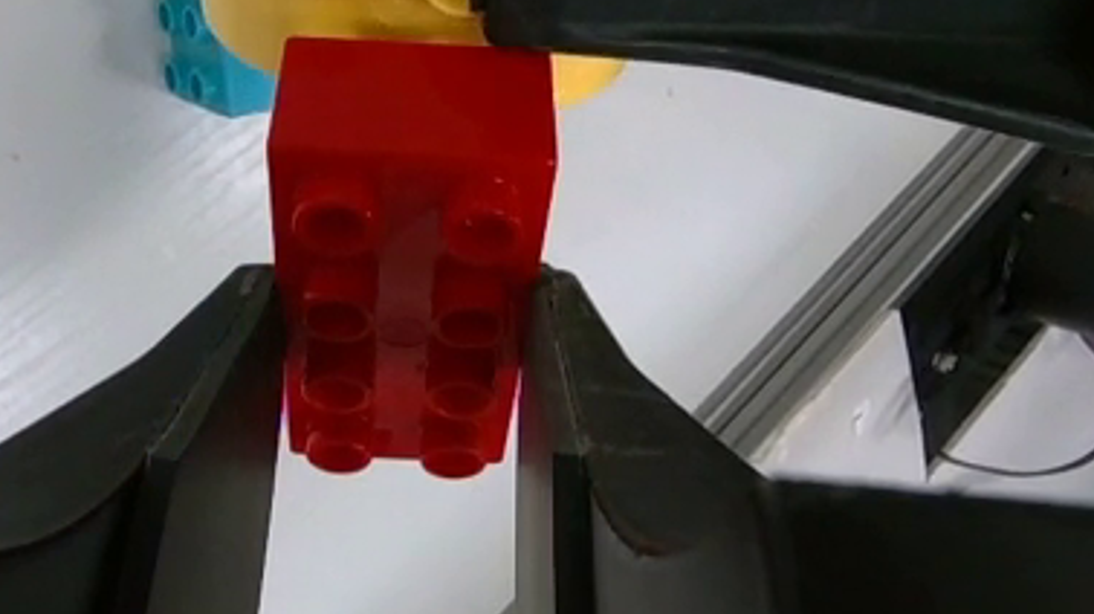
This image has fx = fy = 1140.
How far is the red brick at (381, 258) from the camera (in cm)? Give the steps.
True size ≈ 3.0 cm
Opposite edges: (276, 253), (539, 266)
Size in the image = √((539 − 276)² + (266 − 253)²) = 263 px
Distance = focal length × true size ÷ size in the image = 1140 × 3.0 ÷ 263 = 13.0 cm
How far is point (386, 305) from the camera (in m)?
0.134
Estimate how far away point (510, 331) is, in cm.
13.6
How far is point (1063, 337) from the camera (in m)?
0.671
